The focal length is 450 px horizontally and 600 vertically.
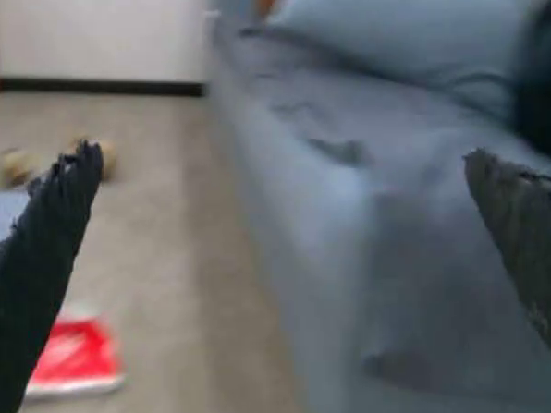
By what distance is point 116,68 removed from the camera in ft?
5.737

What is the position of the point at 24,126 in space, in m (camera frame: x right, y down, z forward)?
(-0.813, -0.195, 1.394)

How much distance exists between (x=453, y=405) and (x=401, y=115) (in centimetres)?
27.9

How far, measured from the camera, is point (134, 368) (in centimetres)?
68.4

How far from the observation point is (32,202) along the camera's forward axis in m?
0.082

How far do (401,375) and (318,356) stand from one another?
0.115 meters

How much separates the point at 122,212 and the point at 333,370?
27.09 inches

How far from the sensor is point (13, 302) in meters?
0.074

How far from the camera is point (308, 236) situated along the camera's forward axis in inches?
19.82

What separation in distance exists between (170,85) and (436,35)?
1.280 metres

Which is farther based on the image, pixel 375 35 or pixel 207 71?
pixel 207 71

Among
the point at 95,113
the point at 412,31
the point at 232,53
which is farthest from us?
the point at 95,113

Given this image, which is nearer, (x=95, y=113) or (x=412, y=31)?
(x=412, y=31)

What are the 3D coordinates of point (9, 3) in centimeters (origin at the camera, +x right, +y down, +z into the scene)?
(-99.2, -56.8, 157.6)

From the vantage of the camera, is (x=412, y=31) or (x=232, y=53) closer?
(x=412, y=31)

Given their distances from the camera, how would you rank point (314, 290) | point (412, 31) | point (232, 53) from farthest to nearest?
point (232, 53) > point (412, 31) > point (314, 290)

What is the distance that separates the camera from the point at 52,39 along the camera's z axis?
5.420ft

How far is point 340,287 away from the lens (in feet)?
1.496

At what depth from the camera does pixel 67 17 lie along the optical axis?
164.5 cm

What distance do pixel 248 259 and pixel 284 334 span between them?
244 millimetres

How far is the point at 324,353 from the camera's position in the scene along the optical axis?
528 mm

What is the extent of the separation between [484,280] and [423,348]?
0.076 metres

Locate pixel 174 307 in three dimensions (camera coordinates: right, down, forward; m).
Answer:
(-0.182, 0.134, 0.805)
